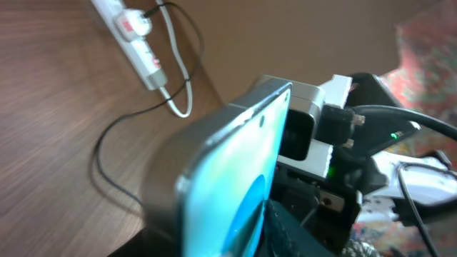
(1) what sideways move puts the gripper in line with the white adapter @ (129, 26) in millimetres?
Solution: left 176 mm
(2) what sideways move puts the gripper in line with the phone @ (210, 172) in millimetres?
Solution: left 3 mm
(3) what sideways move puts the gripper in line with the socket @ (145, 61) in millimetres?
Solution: left 164 mm
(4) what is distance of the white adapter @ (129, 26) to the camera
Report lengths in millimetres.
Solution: around 406 mm
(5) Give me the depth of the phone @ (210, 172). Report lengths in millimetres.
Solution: around 51 mm
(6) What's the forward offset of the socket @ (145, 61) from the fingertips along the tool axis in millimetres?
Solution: around 393 mm
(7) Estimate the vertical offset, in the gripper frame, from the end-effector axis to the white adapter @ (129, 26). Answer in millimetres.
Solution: up 57 mm
